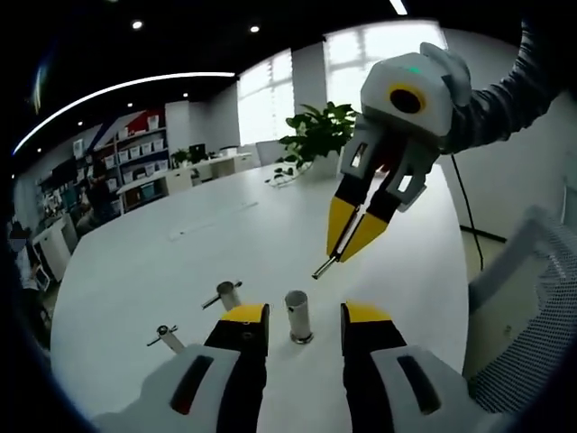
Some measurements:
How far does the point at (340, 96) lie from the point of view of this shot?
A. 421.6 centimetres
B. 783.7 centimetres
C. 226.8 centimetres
C. 226.8 centimetres
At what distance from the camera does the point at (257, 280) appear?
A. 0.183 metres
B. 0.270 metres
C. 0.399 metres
B. 0.270 metres
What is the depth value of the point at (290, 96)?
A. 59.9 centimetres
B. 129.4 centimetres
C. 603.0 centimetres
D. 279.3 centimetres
D. 279.3 centimetres
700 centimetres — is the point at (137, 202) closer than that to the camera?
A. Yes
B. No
A. Yes
